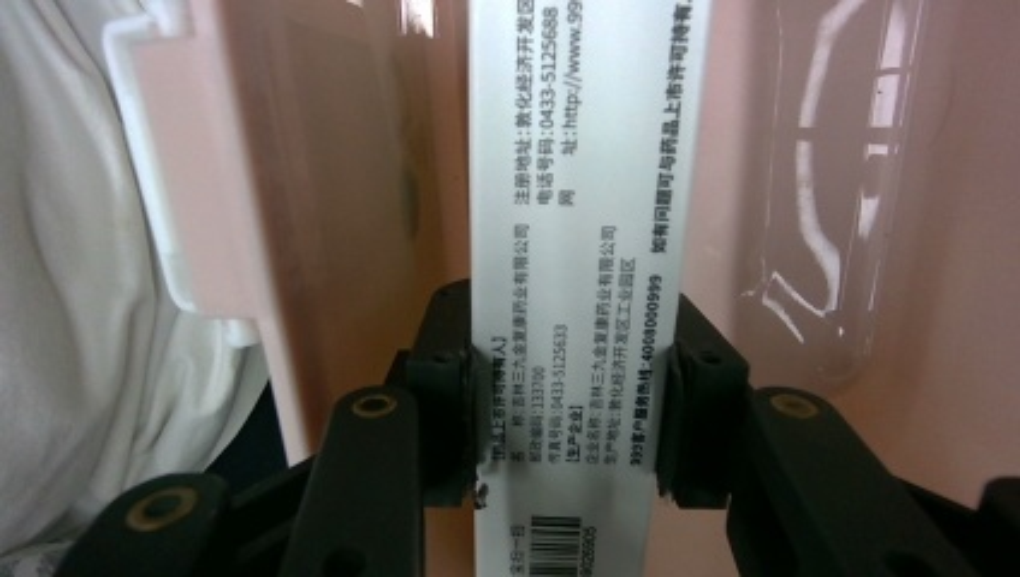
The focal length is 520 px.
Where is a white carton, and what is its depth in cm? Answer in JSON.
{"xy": [583, 181], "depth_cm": 7.3}
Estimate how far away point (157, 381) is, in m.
0.235
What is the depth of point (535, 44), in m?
0.067
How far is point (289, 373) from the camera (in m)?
0.068
